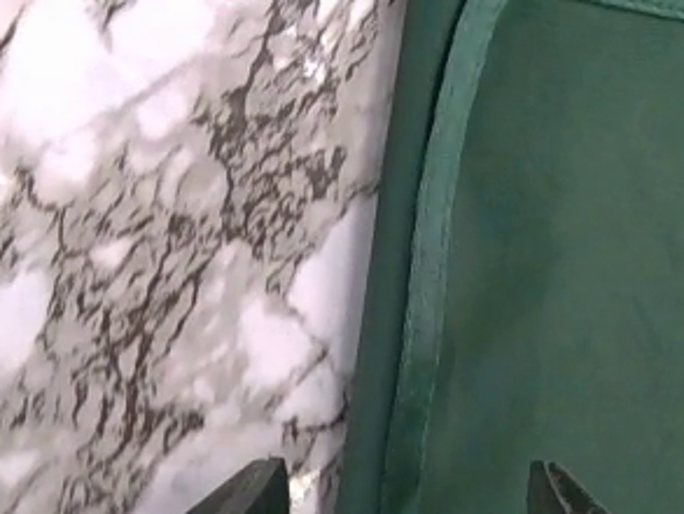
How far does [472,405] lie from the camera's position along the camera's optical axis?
0.183m

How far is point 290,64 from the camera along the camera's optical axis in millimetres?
168

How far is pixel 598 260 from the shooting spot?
0.609ft

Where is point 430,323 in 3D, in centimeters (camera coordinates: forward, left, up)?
(17.4, -1.7, -1.3)

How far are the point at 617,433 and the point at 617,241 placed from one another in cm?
4.2

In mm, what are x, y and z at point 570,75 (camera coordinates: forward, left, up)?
(179, -45, 35)

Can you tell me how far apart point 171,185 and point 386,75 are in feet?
0.142

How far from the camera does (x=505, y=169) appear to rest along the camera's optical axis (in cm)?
17.8

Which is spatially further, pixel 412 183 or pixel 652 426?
pixel 652 426

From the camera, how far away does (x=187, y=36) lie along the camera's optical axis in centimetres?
16.3

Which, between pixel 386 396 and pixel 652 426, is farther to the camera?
pixel 652 426

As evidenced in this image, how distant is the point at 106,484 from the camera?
169 mm

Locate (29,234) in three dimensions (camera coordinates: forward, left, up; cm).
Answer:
(16.1, 5.2, 0.3)

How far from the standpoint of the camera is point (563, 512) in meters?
0.111

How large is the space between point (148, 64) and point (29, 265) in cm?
3.9

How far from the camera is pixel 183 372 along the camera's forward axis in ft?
0.558

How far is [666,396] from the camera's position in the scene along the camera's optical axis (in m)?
0.194

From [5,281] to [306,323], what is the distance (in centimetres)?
5.2

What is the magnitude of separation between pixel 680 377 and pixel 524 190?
0.057 m

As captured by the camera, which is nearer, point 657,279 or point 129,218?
point 129,218

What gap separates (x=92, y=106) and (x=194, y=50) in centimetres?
2.0
